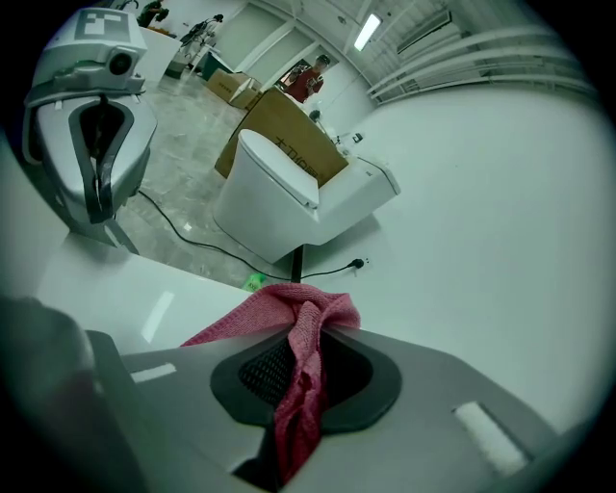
Which object has the greater depth, the spot at pixel x=211, y=357 or the spot at pixel x=369, y=259? Format: JSON
Answer:
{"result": "spot at pixel x=369, y=259"}
distance from camera to the spot at pixel x=402, y=328? [cm] Format: JSON
Answer:
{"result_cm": 33.4}
Could you work out the distance between the spot at pixel x=211, y=357 and the spot at pixel x=369, y=259? [cm] Format: JSON
Answer:
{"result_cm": 59.0}
Please compute the straight-line distance between the spot at pixel x=422, y=180 and the spot at pixel x=439, y=291. [cm] Format: JSON
Answer:
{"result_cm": 56.0}
Straight-line distance, the spot at pixel x=224, y=224 to the spot at pixel x=422, y=279? [cm] Format: JSON
Answer:
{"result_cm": 82.4}
camera distance: the spot at pixel x=439, y=291 less than the spot at pixel x=224, y=224? Format: JSON
Answer:
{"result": true}
Depth reading at the spot at pixel x=422, y=180? [cm] Format: JSON
Answer:
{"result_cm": 56.9}
Along the viewing direction, how far away is the spot at pixel x=422, y=279? [cm] Format: JSON
Answer:
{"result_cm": 37.0}
